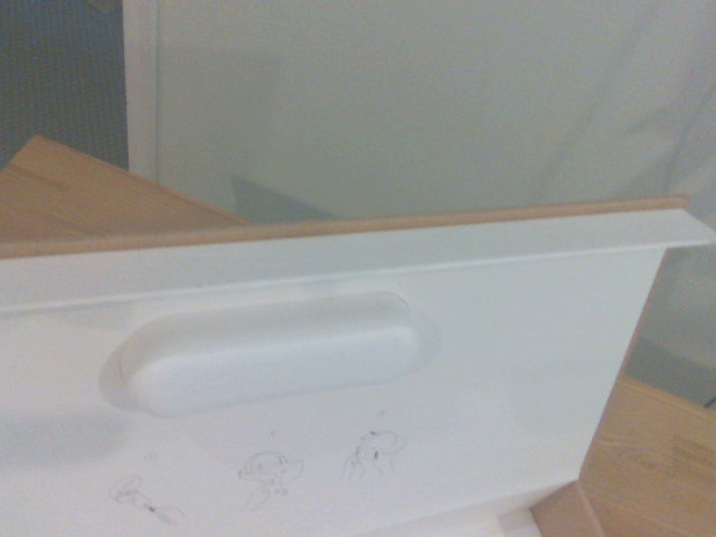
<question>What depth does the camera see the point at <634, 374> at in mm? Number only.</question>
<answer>1073</answer>
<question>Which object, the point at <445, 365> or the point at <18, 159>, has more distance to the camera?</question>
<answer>point at <18, 159></answer>
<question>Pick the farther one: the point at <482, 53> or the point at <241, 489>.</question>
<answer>point at <482, 53></answer>
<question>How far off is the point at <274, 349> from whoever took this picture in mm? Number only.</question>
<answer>265</answer>
